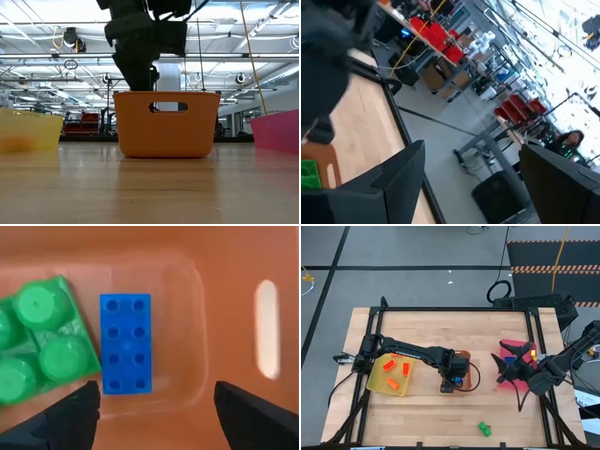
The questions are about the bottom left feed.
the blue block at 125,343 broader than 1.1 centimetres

Yes.

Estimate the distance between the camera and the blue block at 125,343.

12.9 centimetres.

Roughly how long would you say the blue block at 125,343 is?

5.5 centimetres.

